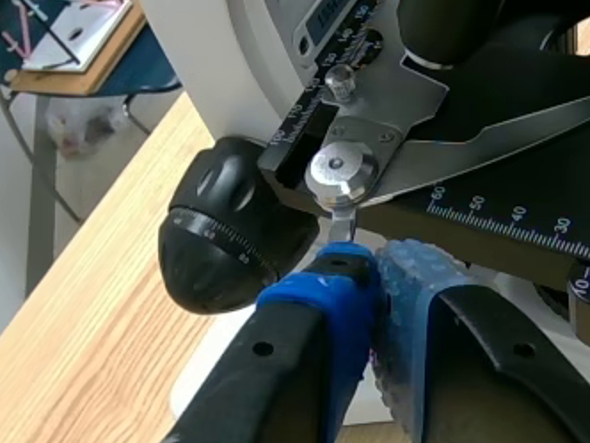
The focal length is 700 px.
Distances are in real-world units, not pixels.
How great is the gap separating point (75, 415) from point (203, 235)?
21.5cm

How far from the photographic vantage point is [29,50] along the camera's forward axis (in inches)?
48.19

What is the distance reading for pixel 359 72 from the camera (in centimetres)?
19.4

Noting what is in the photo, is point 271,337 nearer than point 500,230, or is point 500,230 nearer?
point 271,337

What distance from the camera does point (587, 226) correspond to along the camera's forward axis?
14.5cm

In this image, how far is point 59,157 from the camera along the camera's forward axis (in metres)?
1.691

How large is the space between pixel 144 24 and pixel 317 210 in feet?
3.582

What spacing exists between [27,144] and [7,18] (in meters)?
0.420

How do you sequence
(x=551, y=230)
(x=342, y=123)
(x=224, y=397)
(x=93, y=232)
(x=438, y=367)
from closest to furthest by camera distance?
(x=224, y=397), (x=438, y=367), (x=551, y=230), (x=342, y=123), (x=93, y=232)

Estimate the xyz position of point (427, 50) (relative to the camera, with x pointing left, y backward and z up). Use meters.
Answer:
(-0.030, -0.159, 0.038)

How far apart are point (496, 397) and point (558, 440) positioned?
14 mm

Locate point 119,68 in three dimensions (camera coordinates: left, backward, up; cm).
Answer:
(28.4, -116.9, 24.7)

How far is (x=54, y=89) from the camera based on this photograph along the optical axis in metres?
1.160

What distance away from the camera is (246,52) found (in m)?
0.211

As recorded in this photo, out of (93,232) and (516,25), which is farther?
(93,232)

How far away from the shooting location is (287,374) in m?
0.089

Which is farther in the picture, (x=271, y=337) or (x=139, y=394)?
(x=139, y=394)

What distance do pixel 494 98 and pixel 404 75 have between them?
2.6cm

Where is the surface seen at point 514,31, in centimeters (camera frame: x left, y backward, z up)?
(-6.2, -19.9, 5.3)

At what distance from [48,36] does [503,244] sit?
1206 mm

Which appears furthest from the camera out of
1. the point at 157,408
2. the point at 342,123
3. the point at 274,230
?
the point at 157,408

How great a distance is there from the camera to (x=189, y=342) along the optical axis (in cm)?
40.5

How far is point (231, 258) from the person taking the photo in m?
0.245
